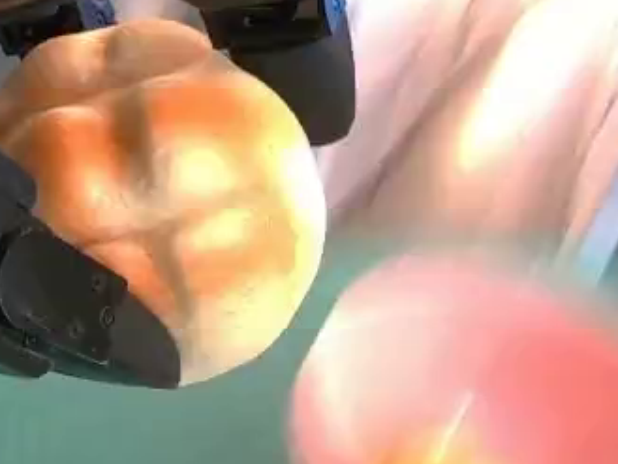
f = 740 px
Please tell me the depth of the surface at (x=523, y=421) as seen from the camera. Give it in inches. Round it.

14

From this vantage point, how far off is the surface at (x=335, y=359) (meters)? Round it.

0.30

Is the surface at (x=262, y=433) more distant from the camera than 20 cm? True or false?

True

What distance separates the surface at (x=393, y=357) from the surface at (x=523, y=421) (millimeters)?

74

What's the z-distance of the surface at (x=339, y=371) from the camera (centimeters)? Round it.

30

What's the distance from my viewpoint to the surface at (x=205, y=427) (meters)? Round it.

0.37

